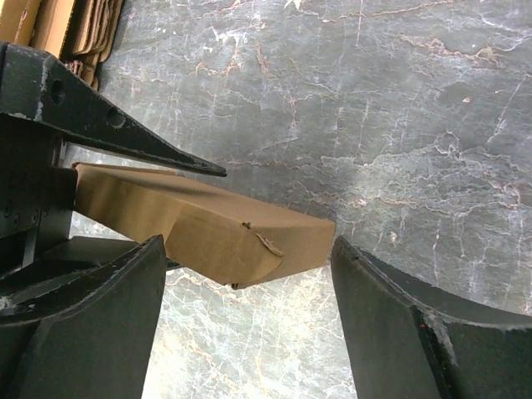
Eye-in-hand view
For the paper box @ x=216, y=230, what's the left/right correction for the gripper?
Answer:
Roughly 1.2 cm left.
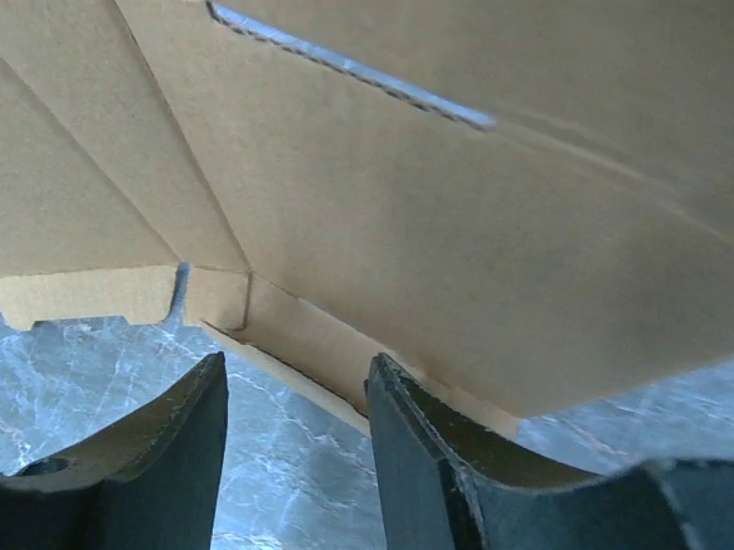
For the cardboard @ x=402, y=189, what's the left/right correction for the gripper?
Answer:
Roughly 1.8 cm right.
